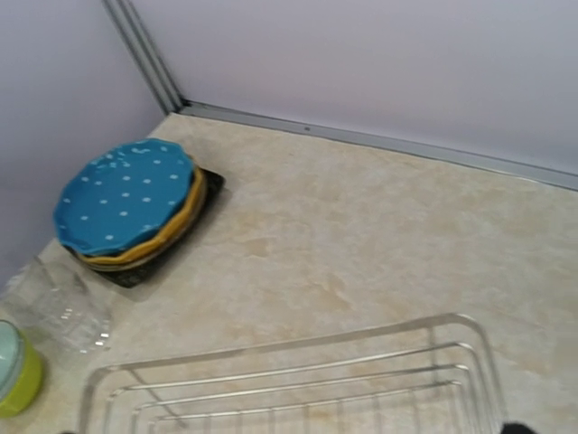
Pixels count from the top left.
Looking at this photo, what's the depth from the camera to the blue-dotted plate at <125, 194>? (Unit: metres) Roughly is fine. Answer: 0.59 metres
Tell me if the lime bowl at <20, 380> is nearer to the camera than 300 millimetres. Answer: No
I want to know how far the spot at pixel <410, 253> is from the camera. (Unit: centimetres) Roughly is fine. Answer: 47 centimetres
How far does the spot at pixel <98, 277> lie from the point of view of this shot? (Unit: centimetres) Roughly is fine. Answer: 58 centimetres
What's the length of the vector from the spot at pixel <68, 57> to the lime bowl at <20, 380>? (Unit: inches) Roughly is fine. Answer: 19 inches
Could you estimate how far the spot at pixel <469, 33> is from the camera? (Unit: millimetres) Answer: 438 millimetres
